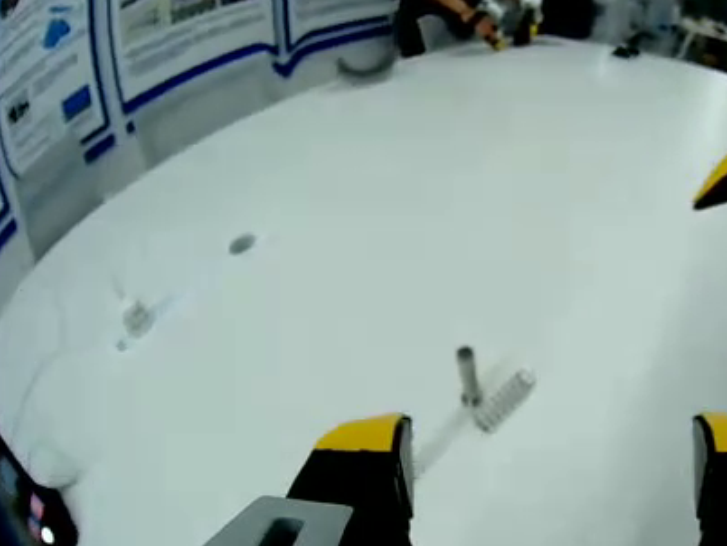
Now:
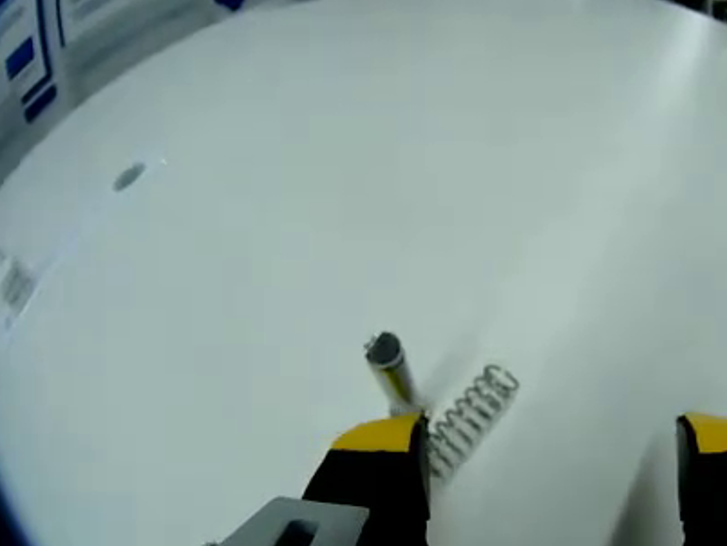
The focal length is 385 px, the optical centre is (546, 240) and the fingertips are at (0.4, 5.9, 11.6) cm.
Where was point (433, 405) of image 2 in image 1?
[485, 393]
